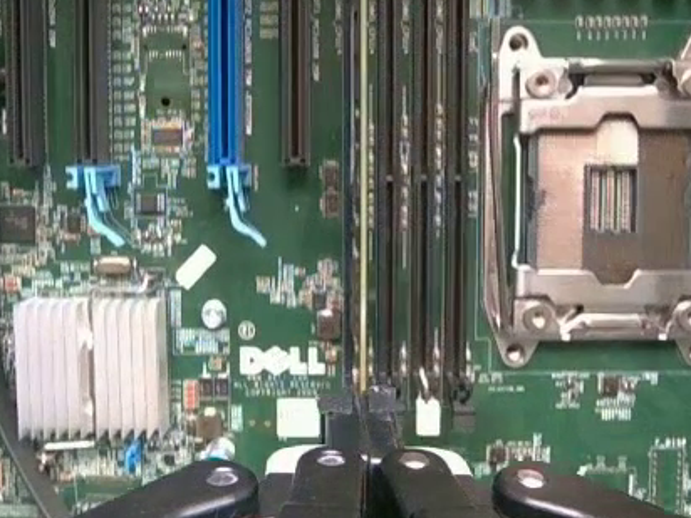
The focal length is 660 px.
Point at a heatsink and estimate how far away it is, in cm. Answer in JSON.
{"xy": [88, 364], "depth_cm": 19.7}
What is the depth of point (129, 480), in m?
0.207
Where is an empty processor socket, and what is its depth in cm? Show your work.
Pixel: (613, 196)
Edge pixels: (611, 338), (613, 62)
Apparent span = sqrt((613 - 611)^2 + (338 - 62)^2) = 276 px
Actual span ≈ 8.3 cm
Distance = focal length * actual span / apparent span = 660 * 8.3 / 276 = 19.8 cm
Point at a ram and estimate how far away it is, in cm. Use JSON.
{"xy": [363, 145], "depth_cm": 17.2}
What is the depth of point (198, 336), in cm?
20.4
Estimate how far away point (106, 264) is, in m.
0.201
